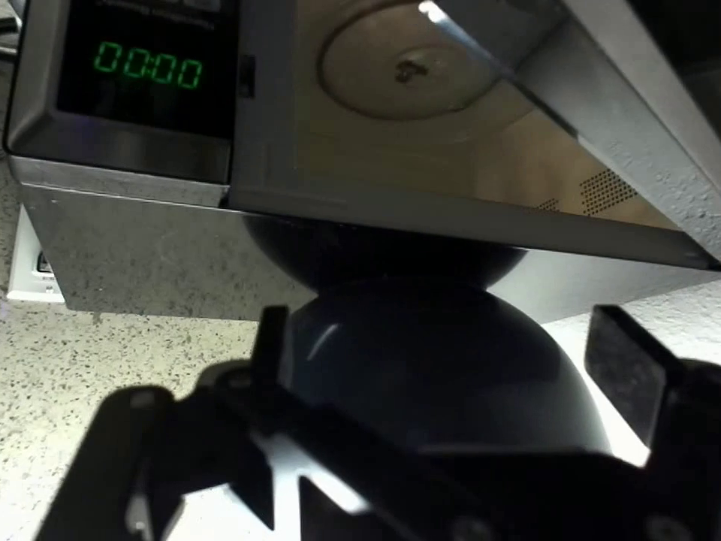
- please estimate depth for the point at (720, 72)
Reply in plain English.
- The point at (720, 72) sits about 0.458 m away.
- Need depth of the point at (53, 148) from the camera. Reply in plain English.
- Somewhere near 0.215 m.
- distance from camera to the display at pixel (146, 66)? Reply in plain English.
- That's 0.239 m.
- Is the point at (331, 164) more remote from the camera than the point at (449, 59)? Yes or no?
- Yes
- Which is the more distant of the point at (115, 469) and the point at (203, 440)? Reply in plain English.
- The point at (203, 440) is deeper.
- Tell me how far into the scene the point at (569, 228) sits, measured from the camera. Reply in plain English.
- It's roughly 0.355 m from the lens.
